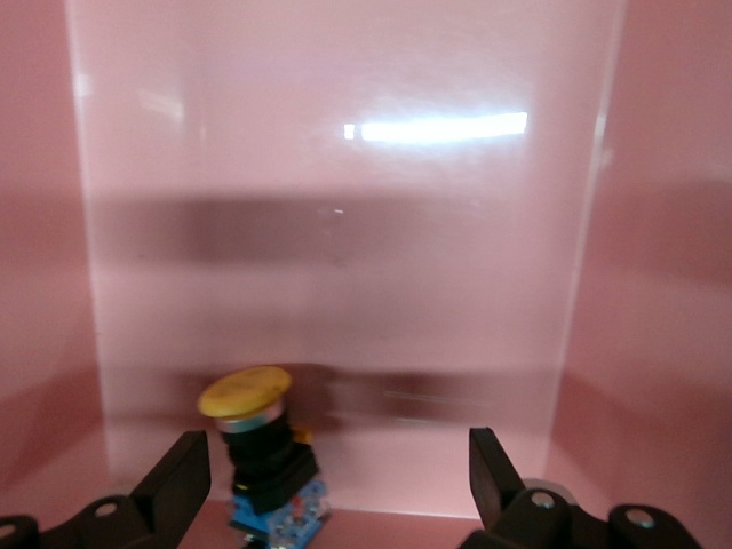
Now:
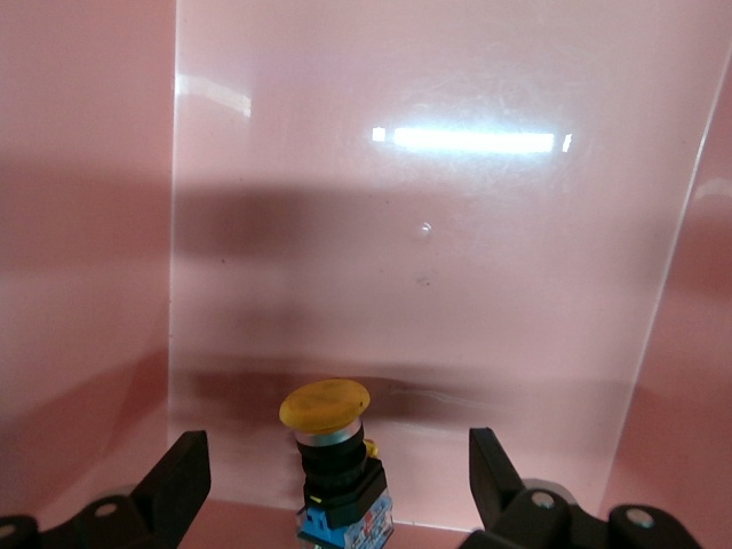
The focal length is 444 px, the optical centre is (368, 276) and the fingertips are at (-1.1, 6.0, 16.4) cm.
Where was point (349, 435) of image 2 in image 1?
[268, 420]
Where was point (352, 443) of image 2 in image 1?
[274, 428]
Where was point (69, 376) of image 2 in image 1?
out of view
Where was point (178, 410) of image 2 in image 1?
[113, 408]
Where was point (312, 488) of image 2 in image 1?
[239, 476]
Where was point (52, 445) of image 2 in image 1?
out of view
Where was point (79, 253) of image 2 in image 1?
out of view
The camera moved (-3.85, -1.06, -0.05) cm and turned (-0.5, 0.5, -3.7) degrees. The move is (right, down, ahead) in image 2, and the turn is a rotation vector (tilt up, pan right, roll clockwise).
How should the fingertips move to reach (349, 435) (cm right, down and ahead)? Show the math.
Match in image 1: (268, 420)
Lens distortion: small
Corrected for the turn = (268, 420) rotated by (0.5, -0.5, 3.7) degrees = (255, 409)
Disparity in x = 255 - 349 = -94 px
Pixels from centre = 255 - 368 = -113 px
Depth = (focal length · move right - pixels from centre · move ahead) / disparity = (444 · (-3.85) - (-113) · (-0.05)) / (-94) = (-1709.4 - 5.65) / (-94) = -1715.05 / (-94) = 18.2 cm
Right of the camera = (x - centre x) · depth / focal length = (349 - 368) · 18.2 / 444 = -0.8 cm
Down from the camera = (y - centre y) · depth / focal length = (435 - 276) · 18.2 / 444 = 6.5 cm
Offset = (right, down, depth) - fingertips = (-0.8, 6.5, 18.2) - (-1.1, 6.0, 16.4) = (0.3, 0.5, 1.8) cm
Between the fingers? no
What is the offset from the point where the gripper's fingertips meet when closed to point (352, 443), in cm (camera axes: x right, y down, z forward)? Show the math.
Match in image 1: (274, 428)
Lens distortion: small
Corrected for the turn = (274, 428) rotated by (0.5, -0.5, 3.7) degrees = (261, 417)
Disparity in x = 261 - 352 = -91 px
Pixels from centre = 261 - 368 = -107 px
Depth = (focal length · move right - pixels from centre · move ahead) / disparity = (444 · (-3.85) - (-107) · (-0.05)) / (-91) = (-1709.4 - 5.35) / (-91) = -1714.75 / (-91) = 18.8 cm
Right of the camera = (x - centre x) · depth / focal length = (352 - 368) · 18.8 / 444 = -0.7 cm
Down from the camera = (y - centre y) · depth / focal length = (443 - 276) · 18.8 / 444 = 7.1 cm
Offset = (right, down, depth) - fingertips = (-0.7, 7.1, 18.8) - (-1.1, 6.0, 16.4) = (0.4, 1.1, 2.4) cm
Between the fingers? no
